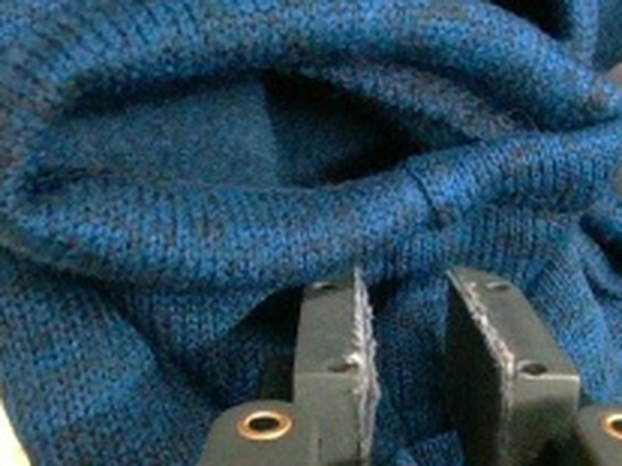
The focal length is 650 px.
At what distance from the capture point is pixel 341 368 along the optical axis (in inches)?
3.03

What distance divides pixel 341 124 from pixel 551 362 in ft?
0.193

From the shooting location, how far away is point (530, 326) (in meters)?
0.083

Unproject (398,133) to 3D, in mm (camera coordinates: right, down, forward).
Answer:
(16, -17, 116)

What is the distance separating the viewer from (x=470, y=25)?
10.1 centimetres

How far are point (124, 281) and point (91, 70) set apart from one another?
2.8 centimetres

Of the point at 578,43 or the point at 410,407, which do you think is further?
the point at 578,43

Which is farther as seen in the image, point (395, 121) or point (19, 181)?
point (395, 121)

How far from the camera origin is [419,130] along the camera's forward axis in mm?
113

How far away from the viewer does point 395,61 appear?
0.113 meters

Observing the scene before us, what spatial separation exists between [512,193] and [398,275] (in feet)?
0.079

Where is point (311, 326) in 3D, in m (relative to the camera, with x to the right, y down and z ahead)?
(0.000, 0.012, 0.086)

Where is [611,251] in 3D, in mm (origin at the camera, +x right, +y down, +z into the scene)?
(75, 5, 158)

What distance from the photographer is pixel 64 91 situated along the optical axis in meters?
0.086

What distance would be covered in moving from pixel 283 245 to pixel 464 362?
0.030 metres

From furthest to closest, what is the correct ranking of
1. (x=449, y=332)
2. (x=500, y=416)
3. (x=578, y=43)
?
(x=578, y=43) → (x=449, y=332) → (x=500, y=416)

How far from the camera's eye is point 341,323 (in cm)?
8.6

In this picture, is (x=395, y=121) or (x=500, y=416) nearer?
(x=500, y=416)

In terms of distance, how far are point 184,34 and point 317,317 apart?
0.042m

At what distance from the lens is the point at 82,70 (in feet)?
0.285

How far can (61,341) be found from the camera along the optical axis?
0.289ft

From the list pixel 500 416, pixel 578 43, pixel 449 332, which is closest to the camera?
pixel 500 416
